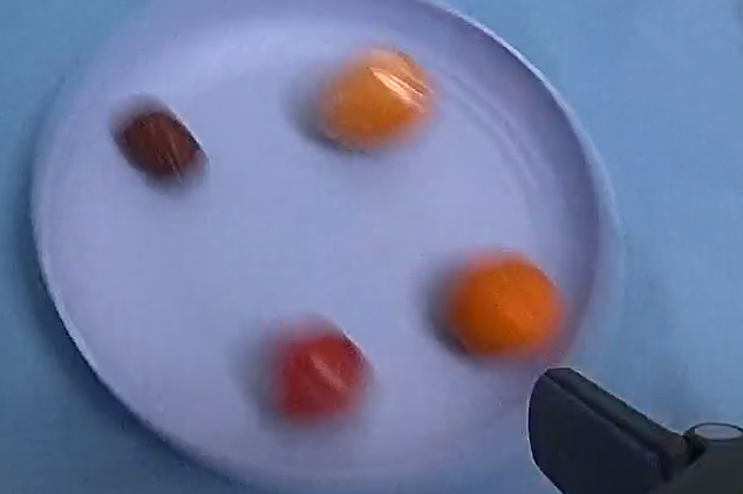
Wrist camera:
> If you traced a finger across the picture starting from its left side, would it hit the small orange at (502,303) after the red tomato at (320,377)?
yes
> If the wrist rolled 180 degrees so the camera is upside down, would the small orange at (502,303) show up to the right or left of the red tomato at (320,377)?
left
